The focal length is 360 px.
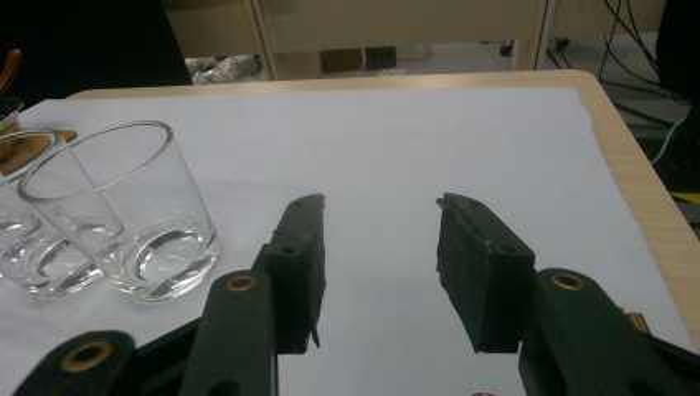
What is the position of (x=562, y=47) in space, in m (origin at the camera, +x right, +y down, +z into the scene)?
(1.202, -0.862, 2.020)

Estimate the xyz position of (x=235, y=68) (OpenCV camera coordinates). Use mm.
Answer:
(-785, -891, 2446)

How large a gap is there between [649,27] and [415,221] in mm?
1551

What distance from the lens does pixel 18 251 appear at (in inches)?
9.59

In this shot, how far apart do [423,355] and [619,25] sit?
1579mm

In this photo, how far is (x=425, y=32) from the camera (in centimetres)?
150.4

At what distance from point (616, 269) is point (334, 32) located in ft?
5.323

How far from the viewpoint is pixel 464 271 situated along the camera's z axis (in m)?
0.083

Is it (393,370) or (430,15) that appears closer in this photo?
(393,370)

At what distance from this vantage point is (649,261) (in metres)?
0.188

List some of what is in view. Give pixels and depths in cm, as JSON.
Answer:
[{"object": "white mat", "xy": [372, 141], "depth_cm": 31.5}]

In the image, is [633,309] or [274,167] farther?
[274,167]

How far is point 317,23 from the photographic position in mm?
1588

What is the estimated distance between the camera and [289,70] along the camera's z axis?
191.4 centimetres

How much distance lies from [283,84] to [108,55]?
4.349 ft

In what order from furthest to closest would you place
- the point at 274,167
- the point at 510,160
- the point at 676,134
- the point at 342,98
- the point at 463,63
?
the point at 463,63 → the point at 676,134 → the point at 342,98 → the point at 274,167 → the point at 510,160

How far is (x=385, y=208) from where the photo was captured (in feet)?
0.813

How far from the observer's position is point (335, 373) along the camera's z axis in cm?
16.5
